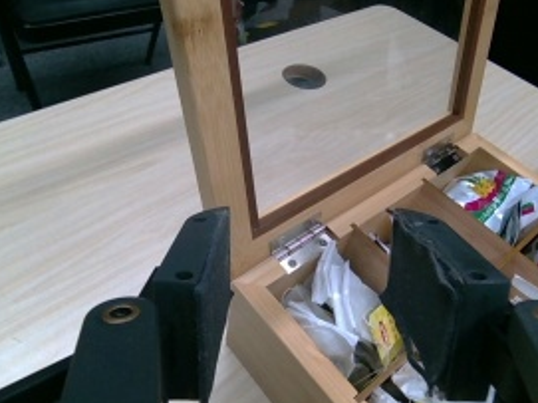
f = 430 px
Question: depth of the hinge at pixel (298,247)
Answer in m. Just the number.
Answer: 0.237

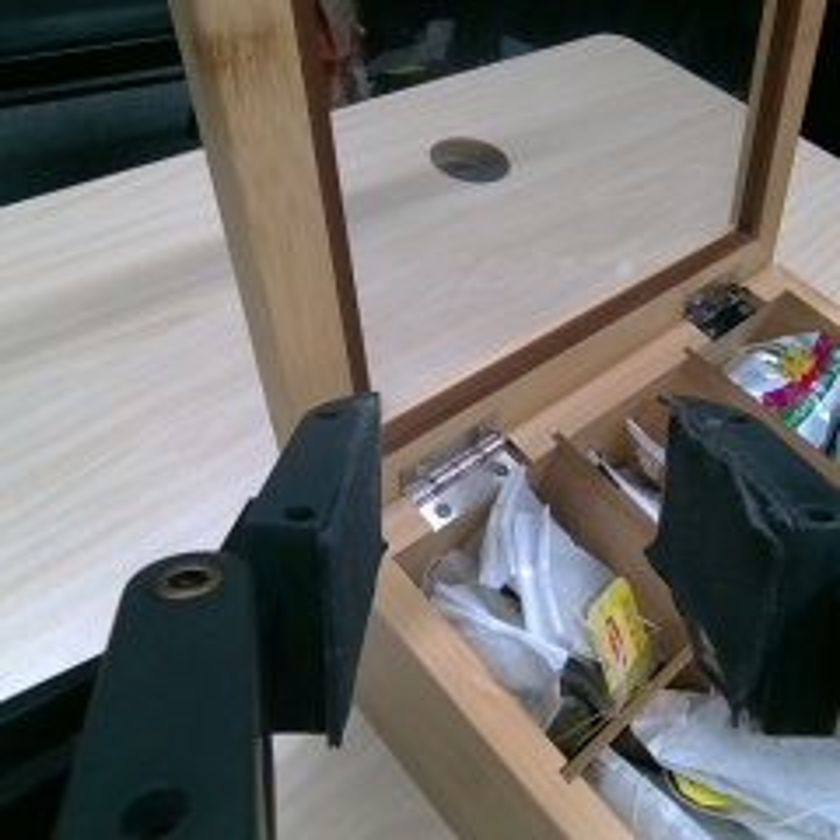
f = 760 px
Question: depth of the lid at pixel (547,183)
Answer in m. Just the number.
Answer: 0.217

